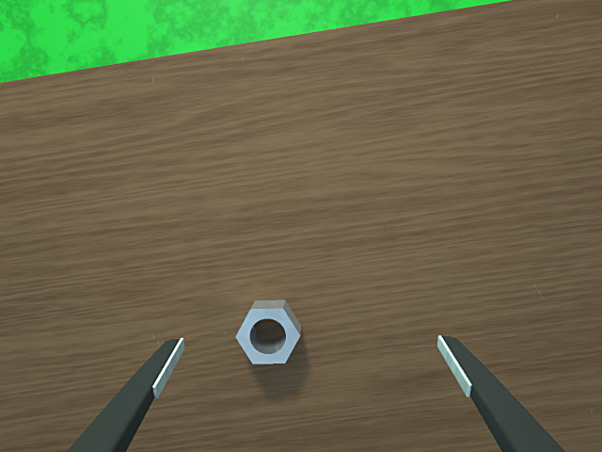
### Tell me how far into the scene the nut @ (x=265, y=347) sits, measured from the camera. I need it in meters.
0.205

### Tell me how far into the scene point (x=514, y=67) sits, measured from the camera. I need it in meters.
0.199

### Tell me how far into the scene point (x=558, y=411) sits, measured from the camera. I need it in meters.
0.213

### Tell me how far into the scene point (x=457, y=172) sits, measured from the camera. I need it in meters.
0.204

